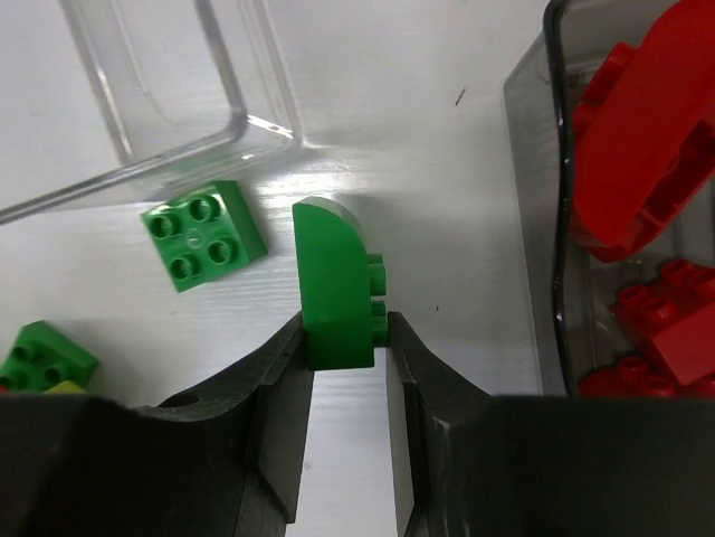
Give me the depth of the point at 202,190. (Unit: cm)
15.2cm.
In this picture, how far from the camera is the point at 247,487? (Unit: cm)
6.6cm.
Between the point at 0,188 and the point at 569,368, which is at greater depth?
The point at 0,188.
